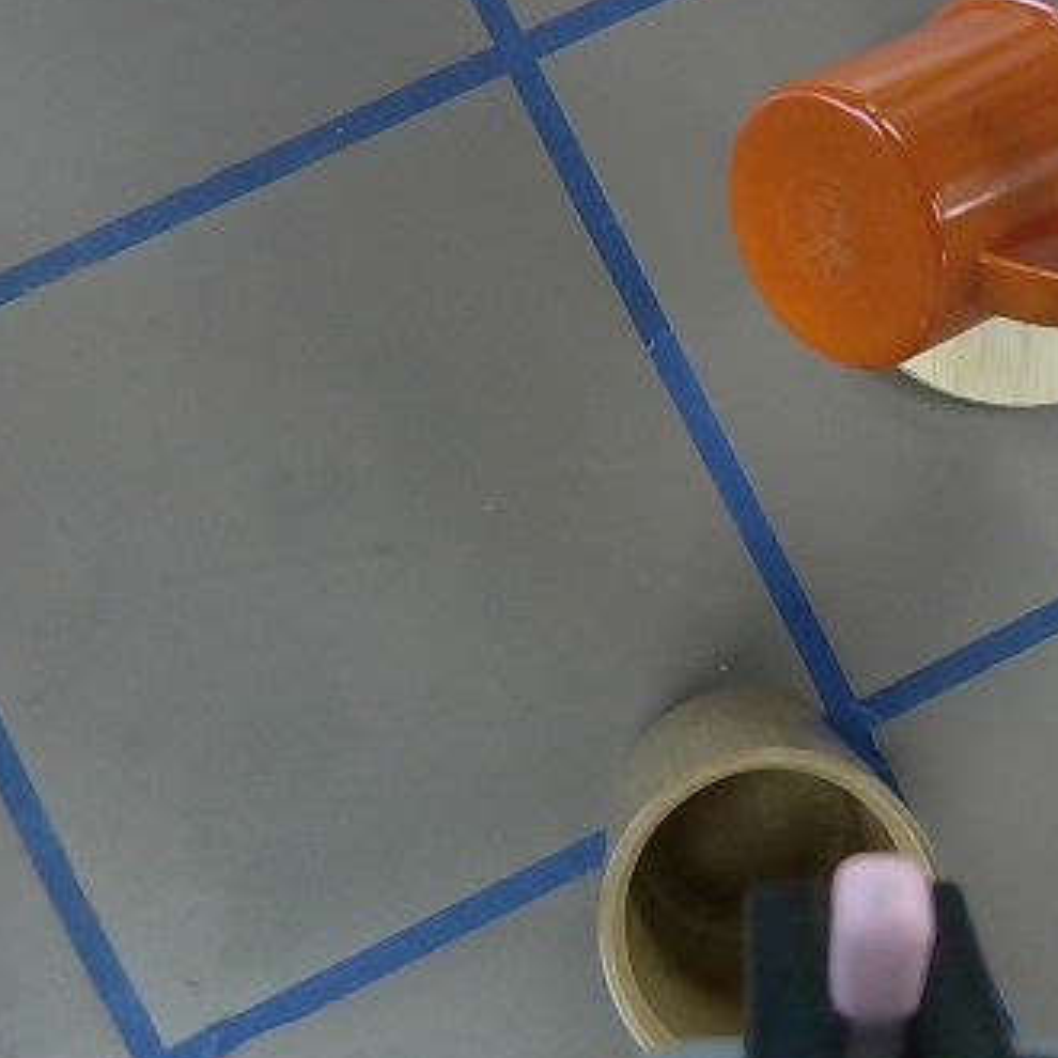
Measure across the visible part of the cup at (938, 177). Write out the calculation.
Actual size ≈ 6.8 cm
Edges: (910, 32), (968, 325)
Apparent size = √((968 - 910)² + (325 - 32)²) = 299 px
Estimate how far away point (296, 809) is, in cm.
45.7
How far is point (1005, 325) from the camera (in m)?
0.465
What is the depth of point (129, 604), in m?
0.457
